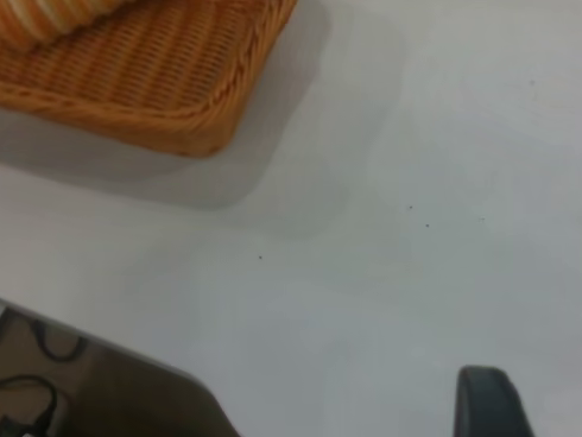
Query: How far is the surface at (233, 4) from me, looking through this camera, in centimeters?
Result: 52.9
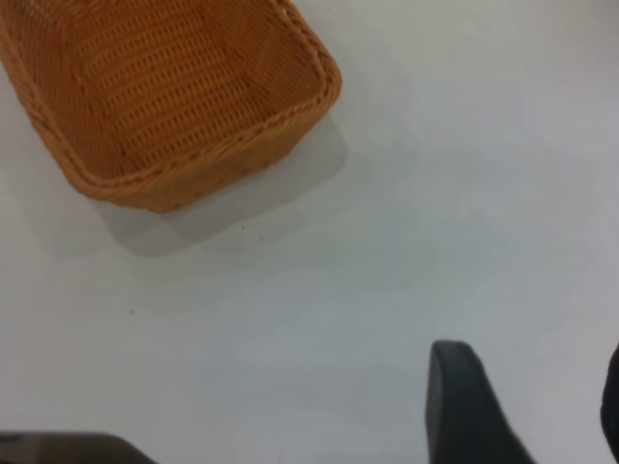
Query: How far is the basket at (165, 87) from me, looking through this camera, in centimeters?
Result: 50.5
